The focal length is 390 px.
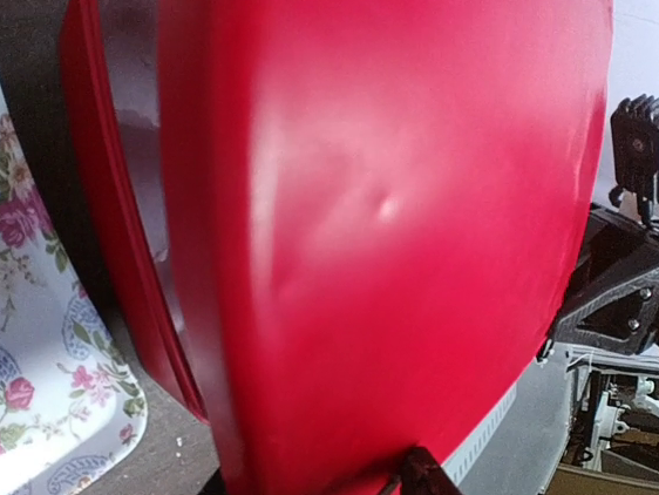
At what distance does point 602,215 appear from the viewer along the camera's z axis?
20.6cm

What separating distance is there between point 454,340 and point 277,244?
0.063m

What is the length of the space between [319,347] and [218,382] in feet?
0.054

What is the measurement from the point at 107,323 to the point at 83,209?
48mm

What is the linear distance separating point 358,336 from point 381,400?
0.018 meters

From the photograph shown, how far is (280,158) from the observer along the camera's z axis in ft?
0.164

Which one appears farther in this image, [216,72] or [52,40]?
[52,40]

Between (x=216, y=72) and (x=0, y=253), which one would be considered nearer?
(x=216, y=72)

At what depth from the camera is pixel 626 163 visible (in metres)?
0.172

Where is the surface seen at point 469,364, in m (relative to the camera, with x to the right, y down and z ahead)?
(0.041, 0.034, 0.107)

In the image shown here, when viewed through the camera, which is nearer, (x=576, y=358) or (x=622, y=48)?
(x=622, y=48)

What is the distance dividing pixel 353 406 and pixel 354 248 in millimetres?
30

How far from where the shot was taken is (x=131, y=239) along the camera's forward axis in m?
0.105

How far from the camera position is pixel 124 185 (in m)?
0.101

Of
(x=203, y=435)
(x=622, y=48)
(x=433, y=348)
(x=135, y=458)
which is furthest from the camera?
(x=622, y=48)

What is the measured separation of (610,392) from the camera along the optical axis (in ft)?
3.530

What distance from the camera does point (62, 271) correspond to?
0.121 m

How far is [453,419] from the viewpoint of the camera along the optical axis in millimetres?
107

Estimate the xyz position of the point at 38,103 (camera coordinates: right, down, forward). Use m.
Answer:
(-0.117, -0.059, 0.123)

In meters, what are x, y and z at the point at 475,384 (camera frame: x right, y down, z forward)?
(0.047, 0.043, 0.115)

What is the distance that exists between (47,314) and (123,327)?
3.4 cm

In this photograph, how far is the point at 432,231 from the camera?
0.078 metres

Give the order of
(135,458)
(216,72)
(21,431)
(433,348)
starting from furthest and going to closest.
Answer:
(135,458) > (21,431) > (433,348) > (216,72)
